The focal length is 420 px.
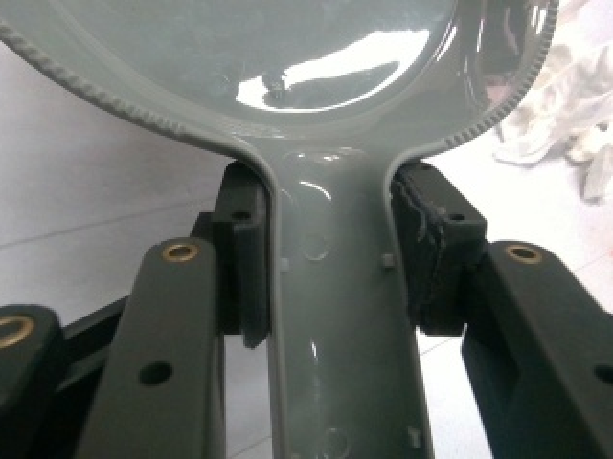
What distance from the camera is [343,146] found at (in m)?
0.112

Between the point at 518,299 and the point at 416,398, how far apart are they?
3.0 centimetres

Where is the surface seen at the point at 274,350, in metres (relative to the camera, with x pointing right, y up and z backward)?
(-0.007, -0.025, -0.086)

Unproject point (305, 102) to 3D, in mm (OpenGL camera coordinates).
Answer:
(0, 38, -125)

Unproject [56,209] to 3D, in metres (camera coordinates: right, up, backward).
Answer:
(-0.092, 0.007, -0.151)

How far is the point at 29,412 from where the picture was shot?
0.173 ft

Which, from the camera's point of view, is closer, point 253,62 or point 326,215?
point 326,215

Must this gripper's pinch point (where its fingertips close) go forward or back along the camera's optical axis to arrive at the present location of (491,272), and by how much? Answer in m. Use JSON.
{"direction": "back", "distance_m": 0.030}

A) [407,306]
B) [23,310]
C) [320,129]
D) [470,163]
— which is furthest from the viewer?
[470,163]

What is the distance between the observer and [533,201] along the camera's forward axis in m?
0.240

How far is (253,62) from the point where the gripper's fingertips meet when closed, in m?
0.050

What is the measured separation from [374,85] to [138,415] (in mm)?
114

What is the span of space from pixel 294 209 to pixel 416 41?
7.8 centimetres

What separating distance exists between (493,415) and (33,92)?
0.197m

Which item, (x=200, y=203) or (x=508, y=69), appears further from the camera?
(x=200, y=203)

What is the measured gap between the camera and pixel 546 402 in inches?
2.21

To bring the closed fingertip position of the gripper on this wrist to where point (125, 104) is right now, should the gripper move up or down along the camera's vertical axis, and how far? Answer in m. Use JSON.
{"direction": "up", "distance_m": 0.022}

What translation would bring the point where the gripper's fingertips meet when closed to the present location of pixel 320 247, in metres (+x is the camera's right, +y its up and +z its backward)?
(0.000, -0.009, 0.011)

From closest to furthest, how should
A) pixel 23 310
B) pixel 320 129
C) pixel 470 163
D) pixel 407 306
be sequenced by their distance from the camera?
pixel 23 310 → pixel 407 306 → pixel 320 129 → pixel 470 163

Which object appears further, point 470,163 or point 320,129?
point 470,163

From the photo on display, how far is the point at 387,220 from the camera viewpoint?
97mm

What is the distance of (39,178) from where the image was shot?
154 mm

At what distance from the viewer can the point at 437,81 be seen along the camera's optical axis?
0.132m

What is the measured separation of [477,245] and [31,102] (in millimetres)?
178

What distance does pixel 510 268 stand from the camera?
0.076m

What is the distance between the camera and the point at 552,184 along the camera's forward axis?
0.830ft

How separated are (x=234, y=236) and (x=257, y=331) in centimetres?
2.2
